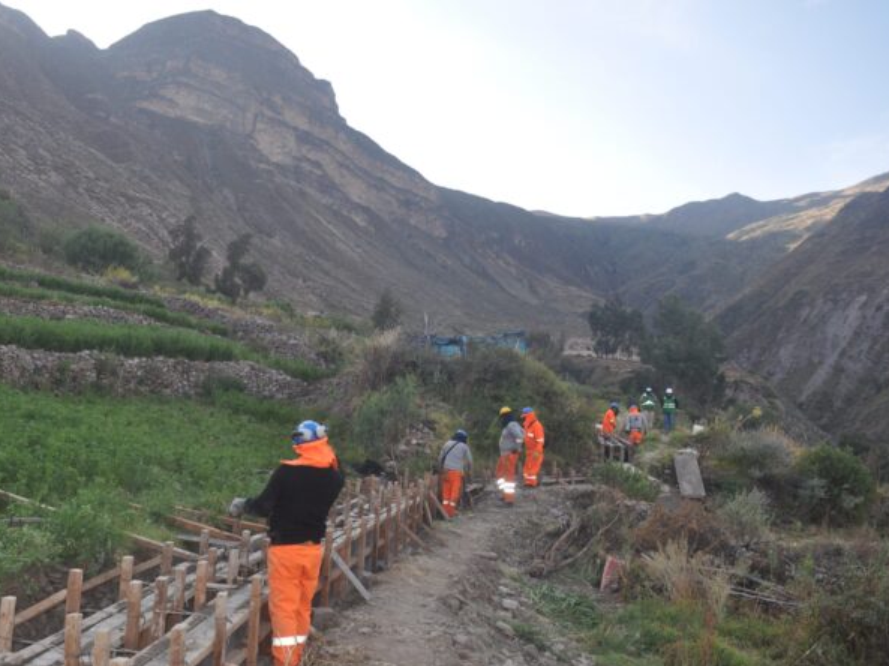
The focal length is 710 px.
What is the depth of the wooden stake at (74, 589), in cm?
458.6
